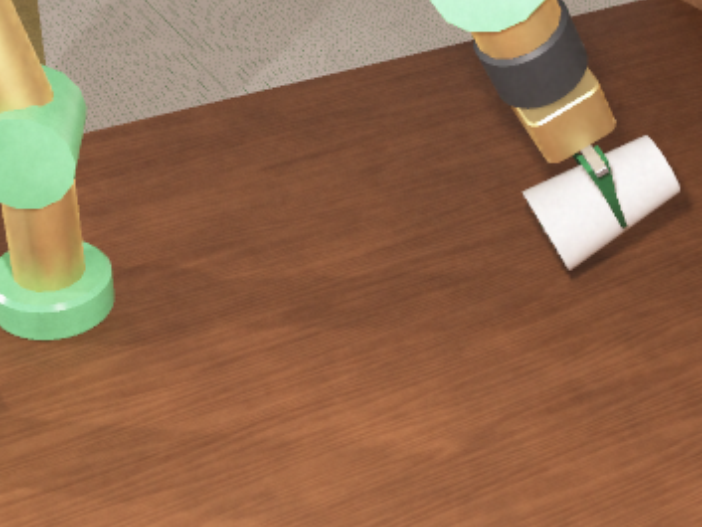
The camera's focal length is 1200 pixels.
Question: dist the spot at pixel x=28, y=279 to the spot at pixel x=329, y=432? Report lengths in inches. Answer in JSON.
Answer: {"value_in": 10.3}

Question: does the cup @ x=589, y=211 sit further than 70 inches away from the lens
Answer in JSON.
Answer: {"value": false}

Question: I need to know if the spot at pixel x=158, y=205 is closer than 100 inches to the camera. Answer in JSON.
Answer: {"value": true}

Question: is the spot at pixel x=408, y=239 behind the spot at pixel x=378, y=470 depth-wise
Answer in JSON.
Answer: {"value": true}

Question: Distance of the cup @ x=589, y=211 relative to the spot at pixel x=639, y=452? Report lengths in inches. Answer in JSON.
Answer: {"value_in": 7.1}

Question: How far away does the spot at pixel x=329, y=432 sit from the point where this was shot? Report lengths in inches. Answer in JSON.
Answer: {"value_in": 33.6}

Question: Depth estimate for the spot at pixel x=28, y=279, please. Report lengths in inches. Answer in JSON.
Answer: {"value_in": 35.8}

